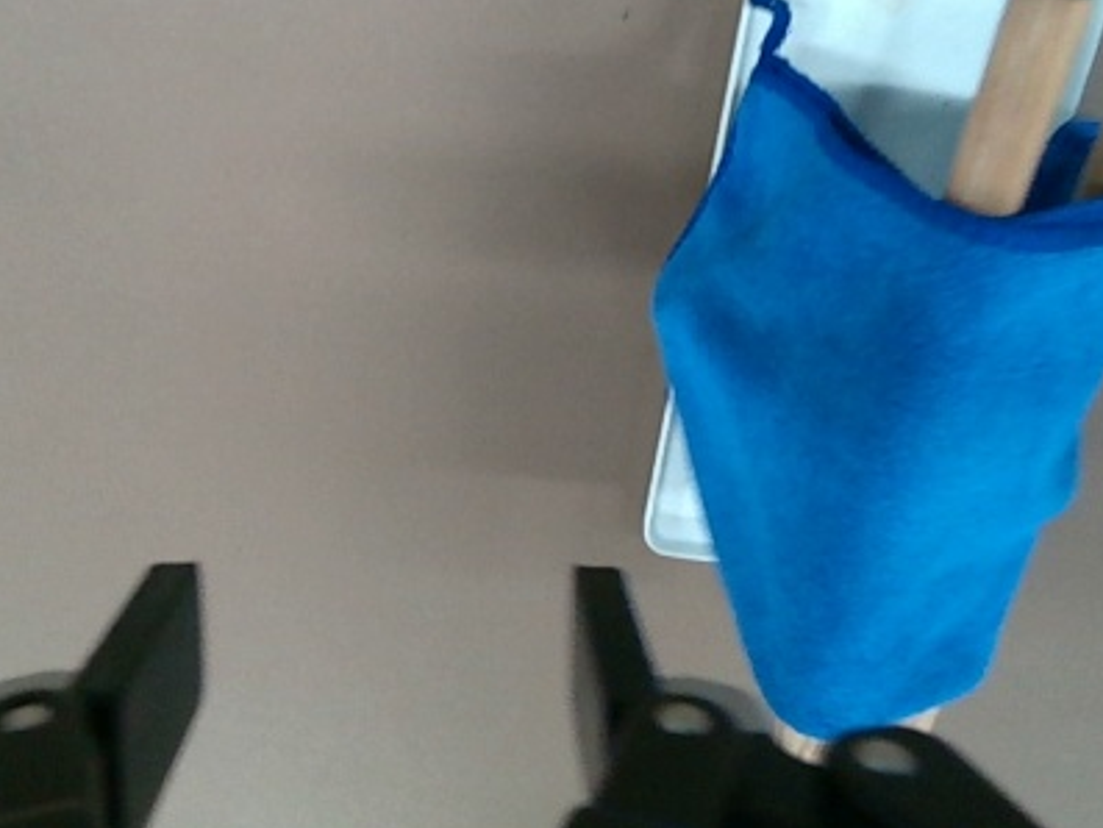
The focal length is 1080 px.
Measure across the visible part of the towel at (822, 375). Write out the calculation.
True size ≈ 12.4 cm
Edge pixels: (655, 317), (1075, 463)
Apparent size = sqrt((1075 - 655)^2 + (463 - 317)^2) = 445 px
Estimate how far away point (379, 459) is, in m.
0.420
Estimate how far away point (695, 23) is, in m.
0.347
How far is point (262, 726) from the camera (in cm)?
47.8
